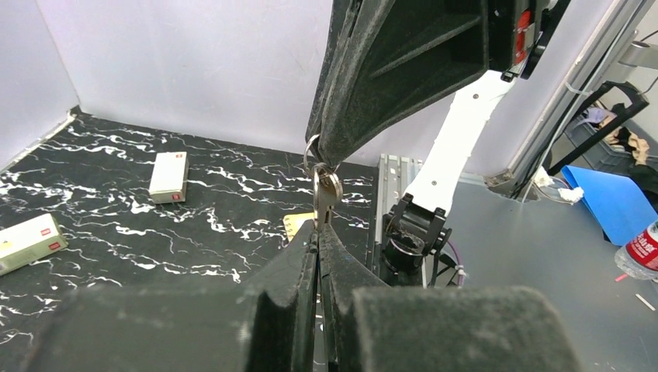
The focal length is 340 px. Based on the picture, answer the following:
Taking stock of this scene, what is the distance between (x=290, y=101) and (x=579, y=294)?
0.639 m

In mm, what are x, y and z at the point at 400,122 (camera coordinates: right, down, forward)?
(167, -143, 721)

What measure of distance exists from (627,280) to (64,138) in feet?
3.785

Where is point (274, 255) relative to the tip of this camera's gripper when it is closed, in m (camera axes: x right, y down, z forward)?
(-0.078, 0.092, 0.409)

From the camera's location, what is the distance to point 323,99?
131 mm

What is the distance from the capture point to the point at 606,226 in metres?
0.671

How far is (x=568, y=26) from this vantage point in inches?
21.55

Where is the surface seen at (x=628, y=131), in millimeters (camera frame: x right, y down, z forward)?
(1984, -377, 2153)

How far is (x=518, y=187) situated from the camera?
28.61 inches

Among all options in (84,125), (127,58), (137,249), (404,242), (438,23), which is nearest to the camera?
(438,23)

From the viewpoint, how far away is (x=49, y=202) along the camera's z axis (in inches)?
23.26

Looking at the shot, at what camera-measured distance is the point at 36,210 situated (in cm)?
57.7

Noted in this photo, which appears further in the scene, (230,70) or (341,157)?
(230,70)

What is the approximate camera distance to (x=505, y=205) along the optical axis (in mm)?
710

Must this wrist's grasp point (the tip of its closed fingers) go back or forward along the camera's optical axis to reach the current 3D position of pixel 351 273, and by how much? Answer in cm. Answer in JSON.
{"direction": "back", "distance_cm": 6.2}

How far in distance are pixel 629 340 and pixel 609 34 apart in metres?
0.479

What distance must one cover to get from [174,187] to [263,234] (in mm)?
182

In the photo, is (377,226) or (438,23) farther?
(377,226)

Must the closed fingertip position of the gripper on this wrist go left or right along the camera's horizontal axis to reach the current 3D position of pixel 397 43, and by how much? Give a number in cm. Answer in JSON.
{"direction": "right", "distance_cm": 3.0}

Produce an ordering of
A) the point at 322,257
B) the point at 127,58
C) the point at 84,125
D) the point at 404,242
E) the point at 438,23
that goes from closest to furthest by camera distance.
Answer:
1. the point at 322,257
2. the point at 438,23
3. the point at 404,242
4. the point at 127,58
5. the point at 84,125

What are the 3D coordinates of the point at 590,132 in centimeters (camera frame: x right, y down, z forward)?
(184.4, -39.5, 228.5)

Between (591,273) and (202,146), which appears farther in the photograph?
(202,146)

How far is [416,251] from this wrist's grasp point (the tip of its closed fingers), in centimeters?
38.0

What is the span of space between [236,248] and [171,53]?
16.81 inches

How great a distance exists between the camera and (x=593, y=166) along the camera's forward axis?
218.5cm

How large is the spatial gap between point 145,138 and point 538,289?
838mm

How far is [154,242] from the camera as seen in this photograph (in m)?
0.554
